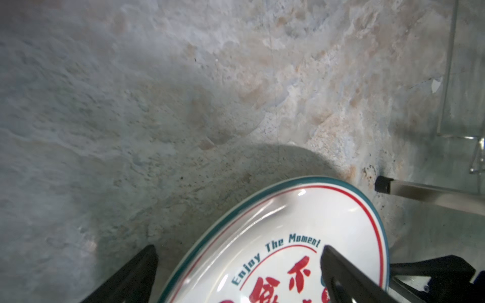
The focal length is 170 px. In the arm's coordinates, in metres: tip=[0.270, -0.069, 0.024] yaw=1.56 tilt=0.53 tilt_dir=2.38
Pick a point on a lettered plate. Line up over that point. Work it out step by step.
Lettered plate: at (253, 260)
Going straight down, the gripper lands at: (232, 245)
Gap right in the picture ~ 0.015 m
Gap up in the picture ~ -0.015 m
Picture right, in the arm's axes = (cos(yaw), sin(yaw)) = (cos(1.56), sin(1.56)) = (0.011, 1.000)
Picture up, in the arm's axes = (-sin(yaw), cos(yaw)) = (-1.000, 0.011)
Move = gap right * picture right + gap up * picture up = 0.015 * (0.011, 1.000) + (-0.015) * (-1.000, 0.011) = (0.015, 0.015) m
Goal = tip + move = (0.270, -0.069) + (0.015, 0.015) = (0.285, -0.054) m
Distance to move = sqrt(0.015**2 + 0.015**2) = 0.021 m
Lined up before the move (within 0.02 m)? 0.021 >= 0.02, so no
